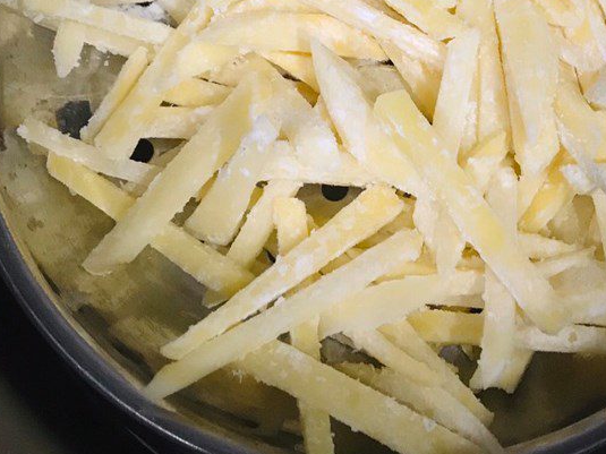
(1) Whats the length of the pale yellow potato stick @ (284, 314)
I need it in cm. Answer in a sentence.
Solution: I'd guess 7.3 cm.
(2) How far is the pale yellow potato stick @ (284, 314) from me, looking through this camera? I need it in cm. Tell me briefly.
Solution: Depth: 26.7 cm.
